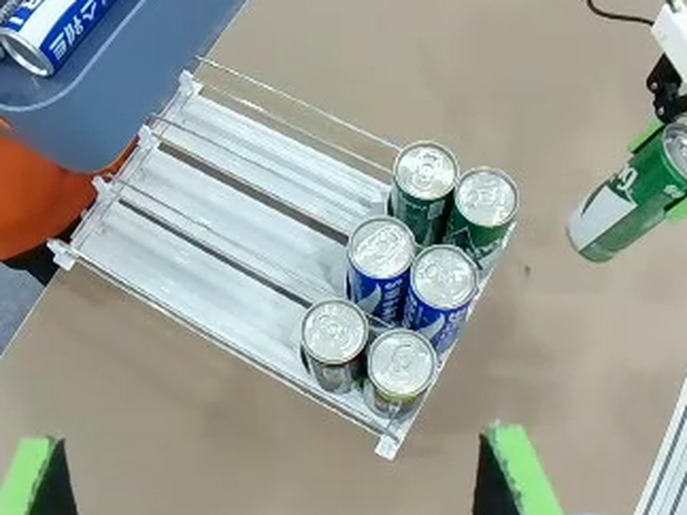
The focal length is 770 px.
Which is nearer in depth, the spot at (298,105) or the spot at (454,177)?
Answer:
spot at (454,177)
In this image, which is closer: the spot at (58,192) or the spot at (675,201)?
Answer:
spot at (675,201)
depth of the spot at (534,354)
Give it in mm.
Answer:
695
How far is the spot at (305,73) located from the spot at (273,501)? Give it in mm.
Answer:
442
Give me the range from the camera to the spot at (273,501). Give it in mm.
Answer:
649
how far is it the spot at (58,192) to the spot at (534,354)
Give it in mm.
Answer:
535
